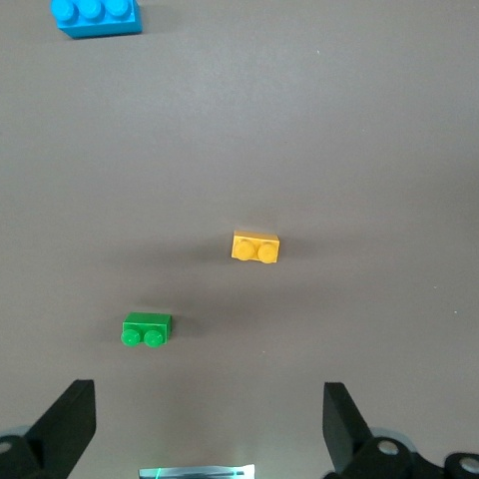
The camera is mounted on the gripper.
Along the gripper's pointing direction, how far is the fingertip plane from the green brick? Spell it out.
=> three hundred seventy-seven millimetres
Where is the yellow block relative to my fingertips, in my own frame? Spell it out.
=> right thirty-seven millimetres, up twenty-seven millimetres, forward three hundred sixty millimetres
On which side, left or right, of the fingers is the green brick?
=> left
